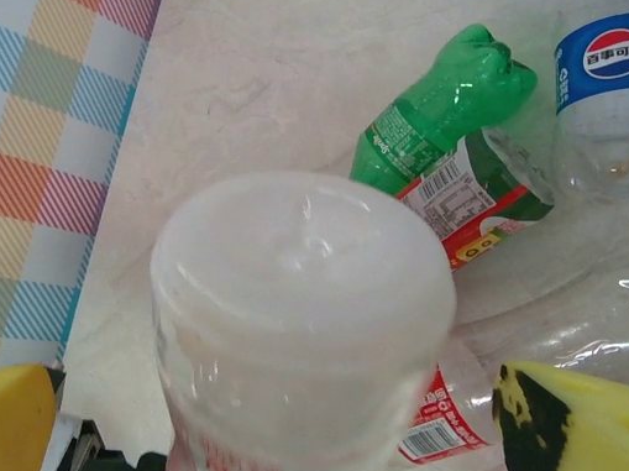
Q: In which horizontal direction in the image should the gripper be moved to line up with the blue-labelled bottle seen at column 614, row 55?
A: right
Q: Straight-line check: does the green bottle seen at column 436, row 110 lie within 580 millimetres of the fingertips?
A: yep
Q: Which vertical direction in the image should the gripper move in to line up with the blue-labelled bottle seen at column 614, row 55?
A: up
Q: Picture the gripper moving 90 millimetres forward the way it points: would its fingertips end up past the blue-labelled bottle seen at column 614, row 55?
A: nope
